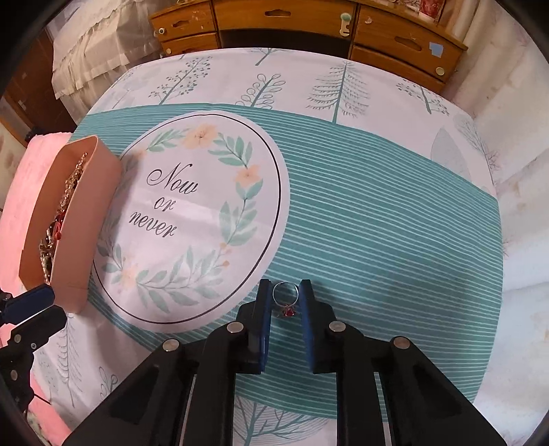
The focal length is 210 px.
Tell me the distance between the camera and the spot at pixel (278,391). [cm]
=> around 11.0 centimetres
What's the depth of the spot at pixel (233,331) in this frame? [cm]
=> around 7.5 centimetres
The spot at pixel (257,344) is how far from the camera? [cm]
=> around 7.2 centimetres
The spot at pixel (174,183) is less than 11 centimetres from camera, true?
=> no
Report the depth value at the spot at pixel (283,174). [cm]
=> around 15.3 centimetres
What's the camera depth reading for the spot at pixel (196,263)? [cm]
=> around 13.5 centimetres
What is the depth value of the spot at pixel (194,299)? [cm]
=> around 12.8 centimetres
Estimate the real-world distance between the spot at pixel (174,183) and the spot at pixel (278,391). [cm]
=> around 17.4 centimetres
